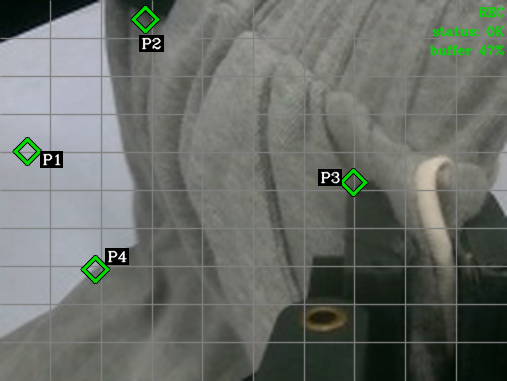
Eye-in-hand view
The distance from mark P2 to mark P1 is 21 cm.
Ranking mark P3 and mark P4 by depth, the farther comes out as mark P4.
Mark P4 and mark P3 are 20 cm apart.
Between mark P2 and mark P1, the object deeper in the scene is mark P1.
